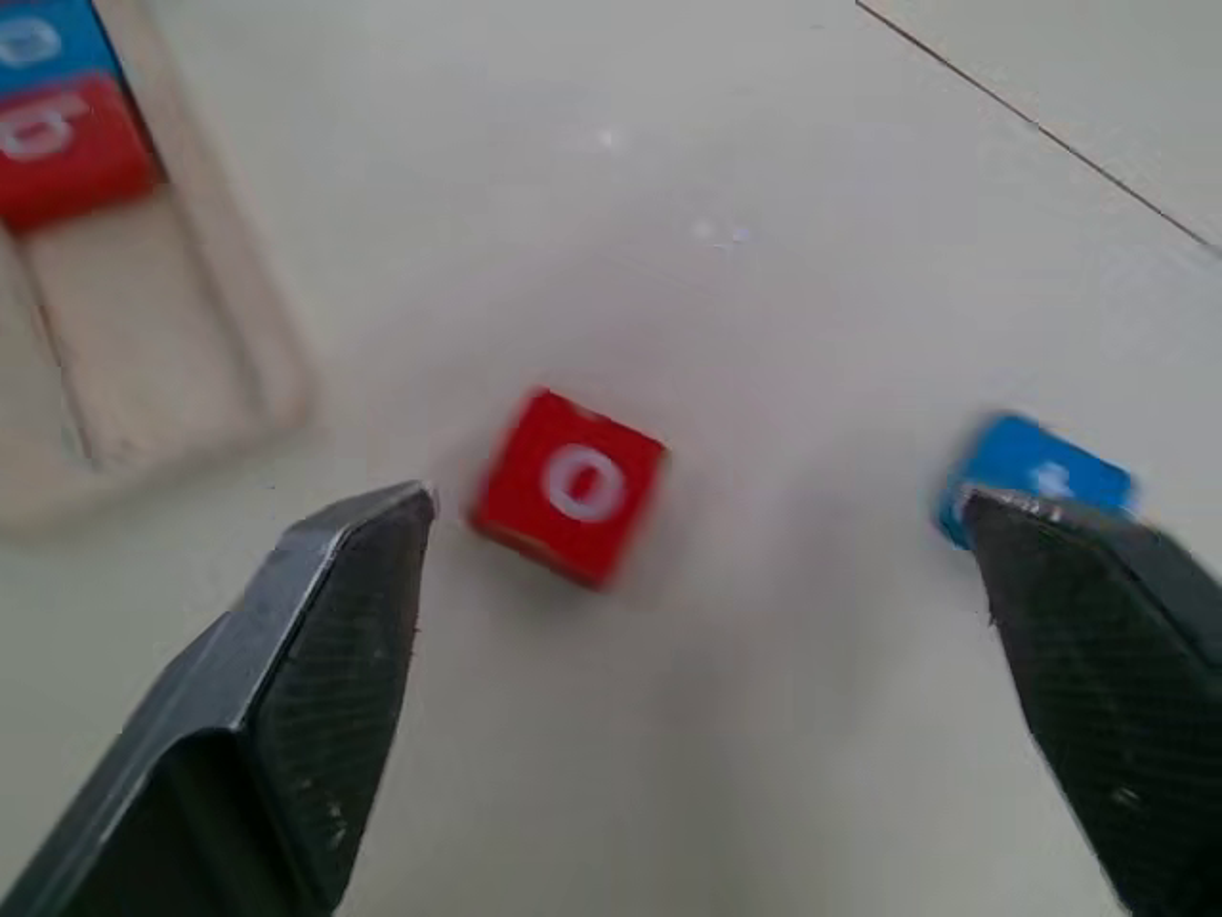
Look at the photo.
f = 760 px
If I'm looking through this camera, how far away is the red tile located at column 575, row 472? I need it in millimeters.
Looks like 142 mm.
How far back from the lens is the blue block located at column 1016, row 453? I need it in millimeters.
Its depth is about 159 mm.
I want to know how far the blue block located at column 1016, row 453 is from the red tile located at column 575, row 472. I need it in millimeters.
About 95 mm.
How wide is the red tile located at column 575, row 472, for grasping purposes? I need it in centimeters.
About 2.9 cm, judging by the image.
